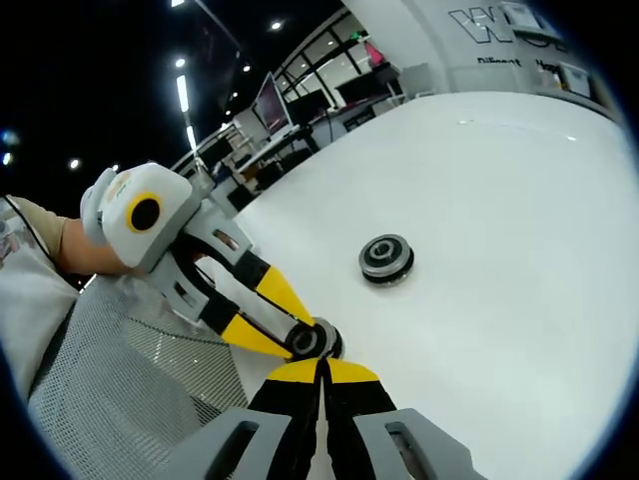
Is pixel column 382, row 341 farther from the camera than pixel column 458, row 125, or is it the other way around?
pixel column 458, row 125
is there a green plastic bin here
no
Work out how far the wheel near column 317, row 340 is from the camera's viewpoint. Report lengths in cm. Roughly is fine.
13 centimeters
Give me the range from the camera to pixel column 378, row 234. Report lengths in cm. Roughly is fine.
21 centimeters
